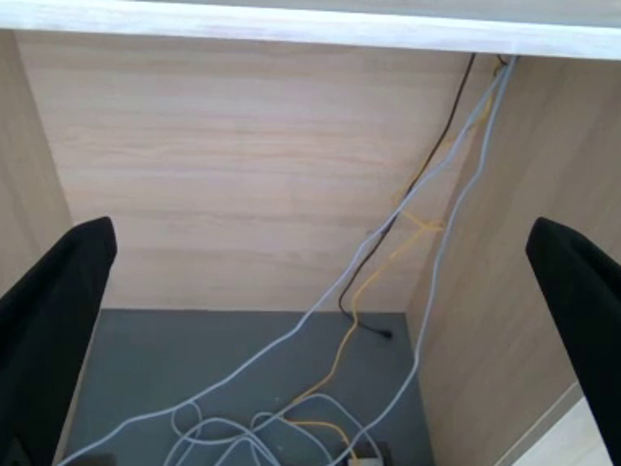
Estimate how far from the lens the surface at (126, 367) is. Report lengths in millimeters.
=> 1192 millimeters
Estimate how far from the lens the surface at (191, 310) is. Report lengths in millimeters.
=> 1303 millimeters
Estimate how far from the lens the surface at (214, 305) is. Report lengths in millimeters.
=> 1299 millimeters
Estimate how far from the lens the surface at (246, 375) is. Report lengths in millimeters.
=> 1207 millimeters
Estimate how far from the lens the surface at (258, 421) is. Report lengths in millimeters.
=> 1144 millimeters
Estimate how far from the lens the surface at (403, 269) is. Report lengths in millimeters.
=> 1228 millimeters
